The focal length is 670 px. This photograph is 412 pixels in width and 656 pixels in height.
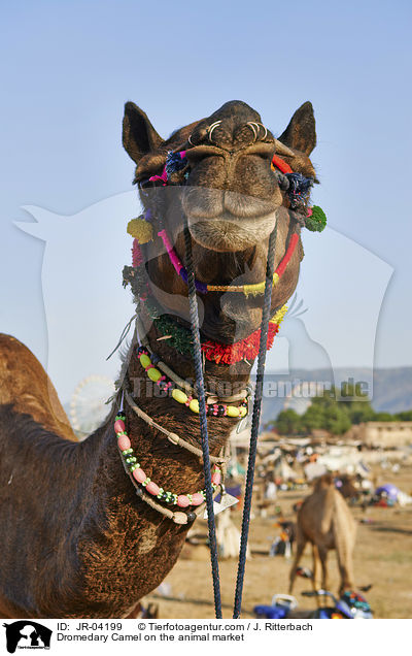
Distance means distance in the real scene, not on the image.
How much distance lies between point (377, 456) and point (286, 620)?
3671cm

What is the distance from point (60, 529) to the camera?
299cm

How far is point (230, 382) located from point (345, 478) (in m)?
14.1

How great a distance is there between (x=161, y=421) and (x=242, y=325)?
519 millimetres

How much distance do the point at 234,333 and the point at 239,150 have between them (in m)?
0.65

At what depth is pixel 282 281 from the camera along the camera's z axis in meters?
2.41

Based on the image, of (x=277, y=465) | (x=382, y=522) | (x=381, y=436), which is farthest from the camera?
(x=381, y=436)

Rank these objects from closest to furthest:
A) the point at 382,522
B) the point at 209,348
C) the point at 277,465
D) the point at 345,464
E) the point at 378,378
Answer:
the point at 209,348 < the point at 378,378 < the point at 345,464 < the point at 382,522 < the point at 277,465

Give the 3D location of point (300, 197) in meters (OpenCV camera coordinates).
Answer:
(0.34, -0.47, 2.41)

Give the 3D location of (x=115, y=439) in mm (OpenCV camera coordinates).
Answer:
(-369, 458, 2754)

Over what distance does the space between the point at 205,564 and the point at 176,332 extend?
1228 cm

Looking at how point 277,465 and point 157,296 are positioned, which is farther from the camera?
point 277,465

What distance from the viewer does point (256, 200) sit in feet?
6.81

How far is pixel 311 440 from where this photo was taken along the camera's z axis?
58.4 ft

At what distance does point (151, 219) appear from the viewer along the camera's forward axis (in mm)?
2523

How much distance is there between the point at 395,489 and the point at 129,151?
880 inches

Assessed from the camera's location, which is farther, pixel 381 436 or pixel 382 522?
pixel 381 436

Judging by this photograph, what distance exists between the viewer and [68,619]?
2881 mm

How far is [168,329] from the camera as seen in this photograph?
2.52 metres

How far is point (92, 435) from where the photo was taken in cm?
315

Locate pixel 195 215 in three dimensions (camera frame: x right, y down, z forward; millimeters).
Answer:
(-34, -352, 2102)

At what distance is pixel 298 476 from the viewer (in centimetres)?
2853

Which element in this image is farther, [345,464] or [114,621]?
[345,464]
